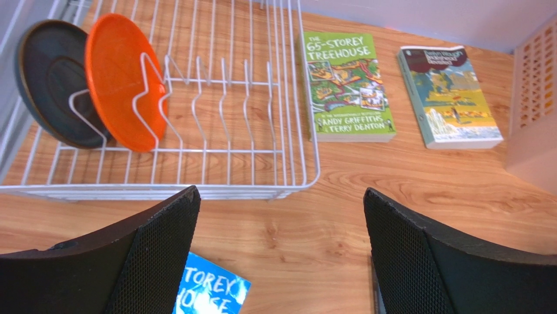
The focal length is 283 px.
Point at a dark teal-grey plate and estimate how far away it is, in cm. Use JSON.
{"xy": [45, 78], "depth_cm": 27.7}
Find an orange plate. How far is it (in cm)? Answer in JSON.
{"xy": [121, 82], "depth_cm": 30.7}
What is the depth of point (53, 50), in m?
0.29
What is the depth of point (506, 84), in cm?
54.8
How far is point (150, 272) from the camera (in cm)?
9.4
